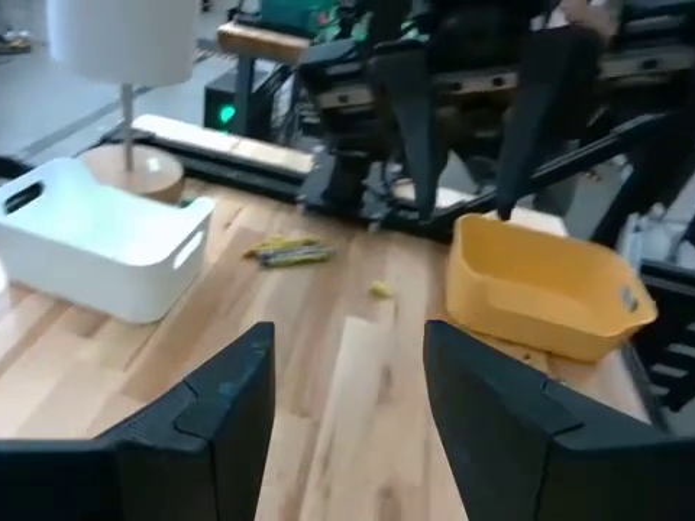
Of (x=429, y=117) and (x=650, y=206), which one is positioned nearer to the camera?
(x=429, y=117)

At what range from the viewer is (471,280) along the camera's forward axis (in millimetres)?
501

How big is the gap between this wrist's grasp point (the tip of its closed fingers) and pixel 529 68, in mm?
160

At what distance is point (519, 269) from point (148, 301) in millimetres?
453

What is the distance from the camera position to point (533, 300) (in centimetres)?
61.4

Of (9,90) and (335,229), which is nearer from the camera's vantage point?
(335,229)

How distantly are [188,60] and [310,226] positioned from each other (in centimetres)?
25.8

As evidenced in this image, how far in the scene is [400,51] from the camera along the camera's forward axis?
229 millimetres

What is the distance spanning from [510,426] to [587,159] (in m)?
0.610

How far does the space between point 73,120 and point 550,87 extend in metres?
3.155

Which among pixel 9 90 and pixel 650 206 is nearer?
pixel 650 206

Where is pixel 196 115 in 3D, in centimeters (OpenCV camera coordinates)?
(-97.4, -93.4, 294.7)

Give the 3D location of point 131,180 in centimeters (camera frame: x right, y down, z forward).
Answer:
(-28.2, -10.5, 59.1)

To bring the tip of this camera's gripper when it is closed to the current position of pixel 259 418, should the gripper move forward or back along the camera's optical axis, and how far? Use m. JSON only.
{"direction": "back", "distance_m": 0.027}

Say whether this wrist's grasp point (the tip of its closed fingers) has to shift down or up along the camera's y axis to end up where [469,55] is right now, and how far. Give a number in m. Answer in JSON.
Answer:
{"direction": "up", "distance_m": 0.119}

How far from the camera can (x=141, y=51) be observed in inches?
18.76

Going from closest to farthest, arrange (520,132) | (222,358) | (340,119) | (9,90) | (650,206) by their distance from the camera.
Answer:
(222,358)
(520,132)
(340,119)
(650,206)
(9,90)

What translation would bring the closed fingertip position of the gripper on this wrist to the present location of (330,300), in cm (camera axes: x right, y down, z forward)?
(-2.2, 2.5, 42.5)

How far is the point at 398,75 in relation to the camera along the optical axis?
0.226 metres

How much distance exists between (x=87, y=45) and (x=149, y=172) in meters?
0.184

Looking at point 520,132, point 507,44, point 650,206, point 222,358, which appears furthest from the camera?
point 650,206

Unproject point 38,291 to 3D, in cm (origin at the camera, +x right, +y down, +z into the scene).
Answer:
(-31.1, 3.1, 44.6)

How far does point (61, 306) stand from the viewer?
1.441ft

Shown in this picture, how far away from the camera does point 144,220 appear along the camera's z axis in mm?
510

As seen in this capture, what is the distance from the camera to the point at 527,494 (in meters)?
0.067

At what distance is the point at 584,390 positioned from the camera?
50.5 cm

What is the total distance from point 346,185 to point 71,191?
0.353 metres
